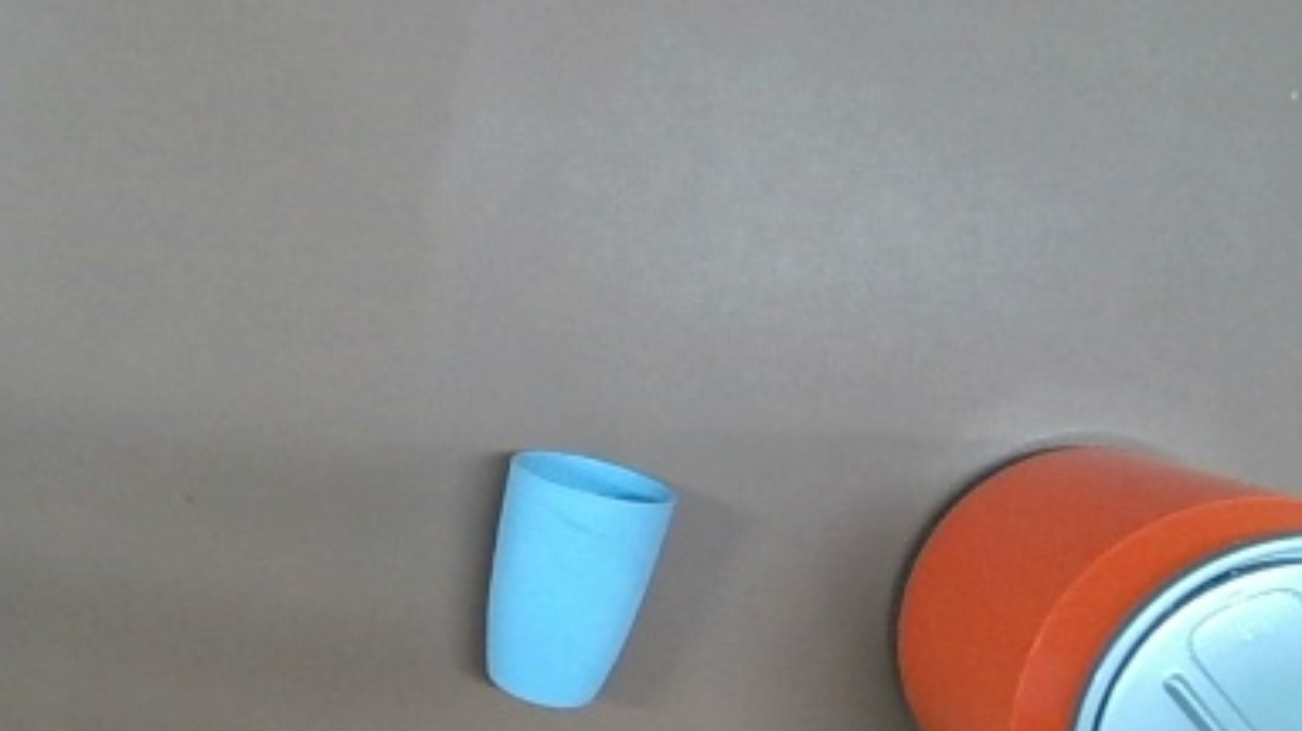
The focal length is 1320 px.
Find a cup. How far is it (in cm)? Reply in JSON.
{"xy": [586, 521], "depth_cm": 58.0}
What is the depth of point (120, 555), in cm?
64.7
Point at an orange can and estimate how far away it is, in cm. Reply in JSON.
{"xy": [1249, 719], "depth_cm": 44.6}
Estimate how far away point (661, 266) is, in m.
0.63
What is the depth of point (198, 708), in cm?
65.9
